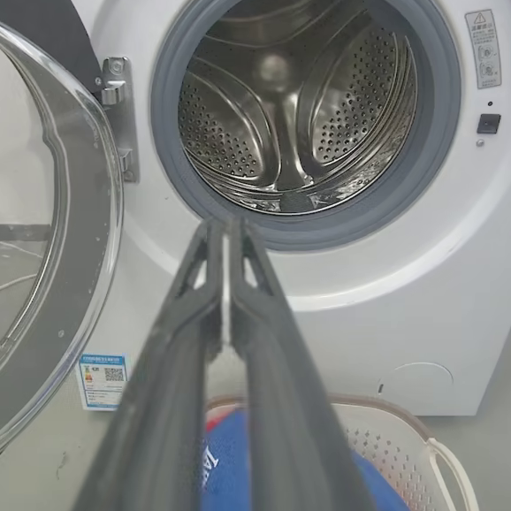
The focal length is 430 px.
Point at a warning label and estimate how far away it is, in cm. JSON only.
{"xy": [480, 18], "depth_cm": 43.5}
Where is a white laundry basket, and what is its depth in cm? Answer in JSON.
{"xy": [394, 442], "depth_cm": 53.2}
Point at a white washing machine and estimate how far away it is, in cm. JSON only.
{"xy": [319, 126], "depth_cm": 89.0}
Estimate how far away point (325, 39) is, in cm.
81.4
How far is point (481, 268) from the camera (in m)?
0.54
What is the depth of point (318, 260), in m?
0.56
